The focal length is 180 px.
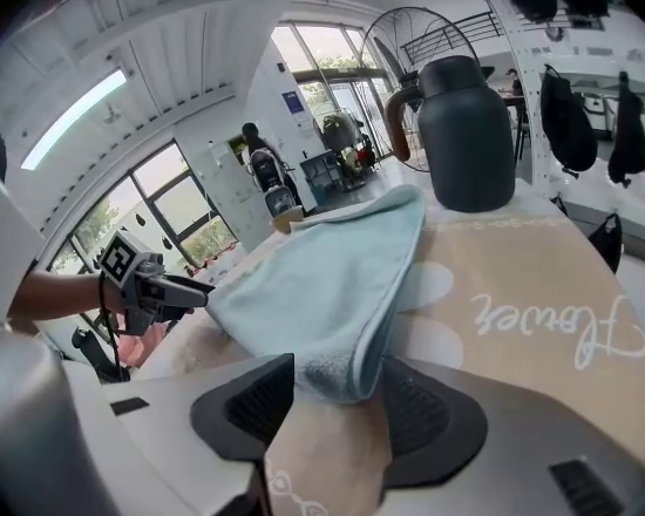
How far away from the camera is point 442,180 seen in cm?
22.7

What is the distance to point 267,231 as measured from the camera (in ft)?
9.289

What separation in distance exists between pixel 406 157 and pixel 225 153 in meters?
2.910

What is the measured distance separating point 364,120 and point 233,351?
544.6cm

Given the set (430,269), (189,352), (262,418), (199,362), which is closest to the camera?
(262,418)

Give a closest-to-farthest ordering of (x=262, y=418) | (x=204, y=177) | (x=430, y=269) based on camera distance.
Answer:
1. (x=262, y=418)
2. (x=430, y=269)
3. (x=204, y=177)

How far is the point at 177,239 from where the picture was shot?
8.945ft

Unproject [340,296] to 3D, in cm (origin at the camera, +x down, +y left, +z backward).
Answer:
(3.2, -1.5, -14.4)

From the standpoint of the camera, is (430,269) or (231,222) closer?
(430,269)

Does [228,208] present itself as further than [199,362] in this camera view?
Yes

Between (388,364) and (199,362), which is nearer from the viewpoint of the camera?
(388,364)

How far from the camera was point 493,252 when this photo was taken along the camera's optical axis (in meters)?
0.142

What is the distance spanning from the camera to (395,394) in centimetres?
6.5

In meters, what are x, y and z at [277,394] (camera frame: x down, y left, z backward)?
(0.068, 0.024, -0.073)

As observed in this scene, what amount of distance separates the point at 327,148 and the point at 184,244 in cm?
331.7

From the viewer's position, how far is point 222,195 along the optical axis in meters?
2.391

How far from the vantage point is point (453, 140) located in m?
0.175

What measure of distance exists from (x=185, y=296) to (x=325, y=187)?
11.345 feet

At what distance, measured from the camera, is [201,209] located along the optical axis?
9.323 feet

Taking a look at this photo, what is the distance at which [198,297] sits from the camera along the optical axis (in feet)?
0.802

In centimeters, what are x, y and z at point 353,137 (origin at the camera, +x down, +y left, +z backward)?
(-256.0, -62.6, -334.5)

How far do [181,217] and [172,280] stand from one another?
133.65 inches

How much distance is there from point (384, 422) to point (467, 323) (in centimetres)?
9.6
